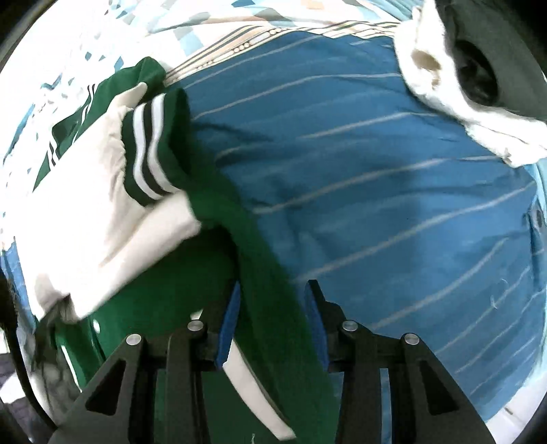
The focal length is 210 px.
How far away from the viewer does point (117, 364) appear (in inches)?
1.74

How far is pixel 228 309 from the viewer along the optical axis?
7.9cm

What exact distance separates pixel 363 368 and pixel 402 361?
0.058 ft

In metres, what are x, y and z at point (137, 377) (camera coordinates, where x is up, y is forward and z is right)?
(-0.045, 0.042, -0.042)

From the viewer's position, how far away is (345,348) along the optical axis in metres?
0.06

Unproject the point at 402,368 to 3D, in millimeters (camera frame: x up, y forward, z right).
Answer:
(-46, 49, 43)

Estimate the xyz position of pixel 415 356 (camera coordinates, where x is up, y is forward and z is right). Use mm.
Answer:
(-42, 48, 47)

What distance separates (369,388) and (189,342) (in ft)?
0.19

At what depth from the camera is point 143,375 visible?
4.6 centimetres

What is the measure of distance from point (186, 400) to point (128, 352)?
29mm

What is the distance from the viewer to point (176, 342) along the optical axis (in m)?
0.06

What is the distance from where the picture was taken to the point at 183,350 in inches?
2.10

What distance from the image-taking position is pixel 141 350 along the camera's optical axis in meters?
0.05

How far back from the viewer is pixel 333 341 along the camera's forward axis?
2.52 inches

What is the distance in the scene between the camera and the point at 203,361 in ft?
0.18
